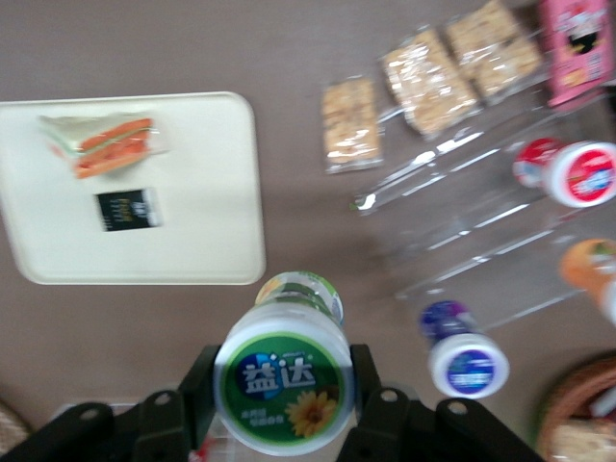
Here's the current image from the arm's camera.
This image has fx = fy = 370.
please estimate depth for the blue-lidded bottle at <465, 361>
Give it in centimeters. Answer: 30.0 centimeters
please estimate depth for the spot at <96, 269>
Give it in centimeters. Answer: 56.4 centimeters
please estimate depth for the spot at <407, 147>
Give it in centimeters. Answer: 47.7 centimeters
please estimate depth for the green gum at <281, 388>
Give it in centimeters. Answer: 13.4 centimeters
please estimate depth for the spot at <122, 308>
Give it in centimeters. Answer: 58.2 centimeters
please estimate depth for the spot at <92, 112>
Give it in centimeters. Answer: 49.1 centimeters
